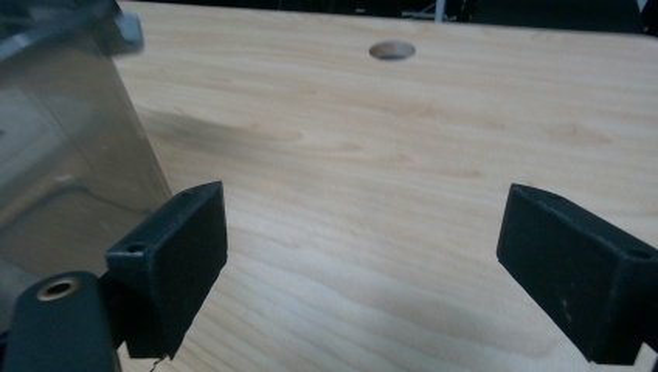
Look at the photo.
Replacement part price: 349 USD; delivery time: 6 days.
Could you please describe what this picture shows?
The picture shows two dark gripper fingers held open over a light wood-grain surface, with part of a translucent plastic container at the left and a round hole in the surface towards the back.

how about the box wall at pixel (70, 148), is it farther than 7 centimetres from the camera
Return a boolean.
True

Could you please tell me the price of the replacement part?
The replacement part's price is 349 USD.

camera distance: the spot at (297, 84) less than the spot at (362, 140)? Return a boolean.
False

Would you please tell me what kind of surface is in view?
It is a light-coloured tabletop with a wood-grain look.

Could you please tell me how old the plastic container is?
Sorry, the photo can't show its age.

